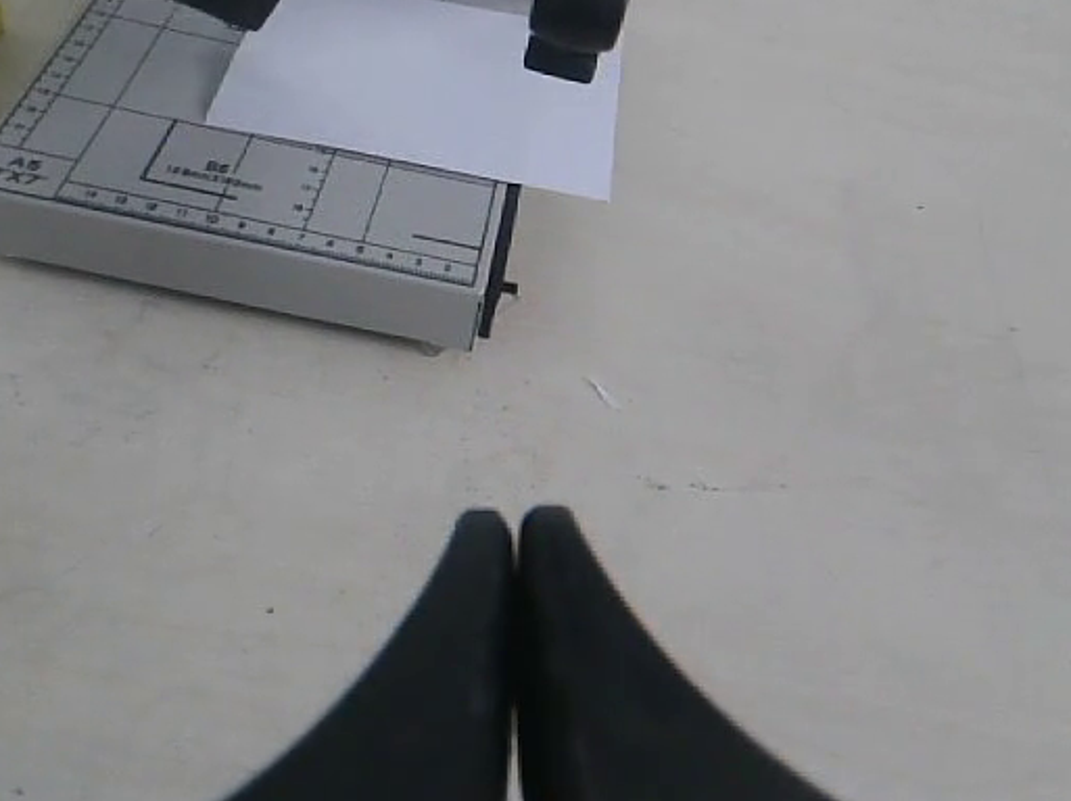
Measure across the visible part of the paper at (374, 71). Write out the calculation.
Physical size ≈ 15.0 cm
Edges: (241, 46), (615, 118)
Size in the image = √((615 − 241)² + (118 − 46)²) = 381 px
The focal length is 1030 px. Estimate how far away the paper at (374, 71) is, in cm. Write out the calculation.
Distance from the camera = focal length × physical size / size in the image = 1030 × 15.0 / 381 = 40.6 cm
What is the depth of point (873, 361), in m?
0.400
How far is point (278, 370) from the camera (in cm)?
35.6
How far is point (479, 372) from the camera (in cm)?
36.8
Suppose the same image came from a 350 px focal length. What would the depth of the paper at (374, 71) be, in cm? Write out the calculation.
Distance from the camera = focal length × physical size / size in the image = 350 × 15.0 / 381 = 13.8 cm
